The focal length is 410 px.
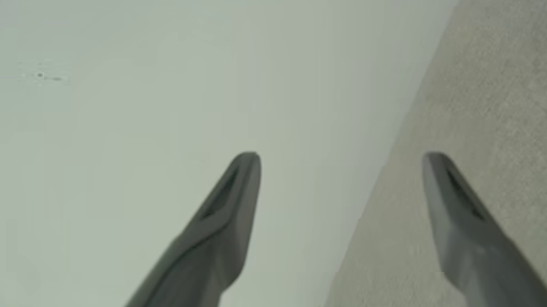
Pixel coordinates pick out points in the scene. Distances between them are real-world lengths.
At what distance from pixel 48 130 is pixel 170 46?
28.1cm

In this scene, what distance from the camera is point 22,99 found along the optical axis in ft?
2.38

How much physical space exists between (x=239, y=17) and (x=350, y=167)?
1.047 feet

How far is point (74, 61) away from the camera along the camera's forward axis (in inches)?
26.62

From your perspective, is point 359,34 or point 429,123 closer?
point 429,123

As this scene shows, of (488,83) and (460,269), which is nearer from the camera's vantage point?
(460,269)

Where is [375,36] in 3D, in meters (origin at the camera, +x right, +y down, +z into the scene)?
(0.152, -0.177, 0.592)

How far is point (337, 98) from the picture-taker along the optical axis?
655 mm

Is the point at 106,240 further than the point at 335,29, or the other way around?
the point at 106,240

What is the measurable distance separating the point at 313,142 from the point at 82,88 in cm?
38.5

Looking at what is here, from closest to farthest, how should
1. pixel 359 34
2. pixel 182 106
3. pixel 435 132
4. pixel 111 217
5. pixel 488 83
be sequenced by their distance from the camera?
pixel 488 83, pixel 435 132, pixel 359 34, pixel 182 106, pixel 111 217

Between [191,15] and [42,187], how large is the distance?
1.520 ft

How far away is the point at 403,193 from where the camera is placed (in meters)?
0.37

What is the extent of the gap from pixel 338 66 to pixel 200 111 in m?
0.24

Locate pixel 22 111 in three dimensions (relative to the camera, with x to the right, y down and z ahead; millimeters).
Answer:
(-419, -71, 740)

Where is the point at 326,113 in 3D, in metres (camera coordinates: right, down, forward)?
(0.089, -0.067, 0.673)

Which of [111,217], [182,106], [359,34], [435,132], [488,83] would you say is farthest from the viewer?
[111,217]

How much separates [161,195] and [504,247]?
782mm

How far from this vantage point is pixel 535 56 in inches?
8.50

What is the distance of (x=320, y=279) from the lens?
90.2 centimetres

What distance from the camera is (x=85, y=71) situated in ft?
2.24

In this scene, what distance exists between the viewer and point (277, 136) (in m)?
0.71

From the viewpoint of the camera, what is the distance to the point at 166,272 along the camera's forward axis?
0.08m
